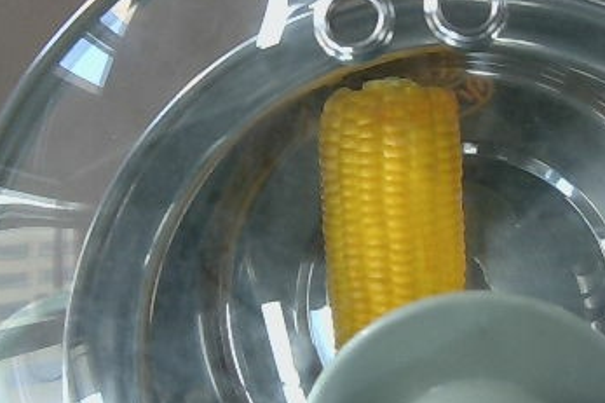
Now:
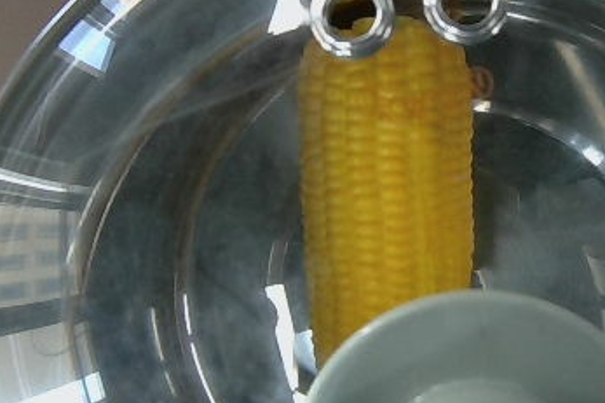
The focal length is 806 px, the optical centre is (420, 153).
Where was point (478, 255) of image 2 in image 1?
[469, 275]
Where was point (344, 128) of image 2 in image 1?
[357, 170]
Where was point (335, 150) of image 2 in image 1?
[350, 188]
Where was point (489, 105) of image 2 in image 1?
[475, 148]
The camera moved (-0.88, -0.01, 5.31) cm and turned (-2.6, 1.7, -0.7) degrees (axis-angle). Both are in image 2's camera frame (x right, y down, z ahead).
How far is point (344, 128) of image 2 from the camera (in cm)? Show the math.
Same point in image 1: (357, 170)
Lens distortion: small
Corrected for the turn = (357, 170) rotated by (2.6, -1.7, 0.7) degrees = (333, 132)
Shift in x = 333 - 344 = -11 px
Pixels from centre = 333 - 420 = -87 px
Depth = (focal length · move right - pixels from centre · move ahead) / shift = (806 · (-0.88) - (-87) · 5.31) / (-11) = (-709.28 - (-461.97)) / (-11) = -247.31 / (-11) = 22.5 cm
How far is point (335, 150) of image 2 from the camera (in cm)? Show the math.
Same point in image 1: (350, 188)
Lens distortion: small
Corrected for the turn = (350, 188) rotated by (2.6, -1.7, 0.7) degrees = (326, 150)
Shift in x = 326 - 335 = -9 px, too small to triangulate
Depth by eye ≈ 22.0 cm
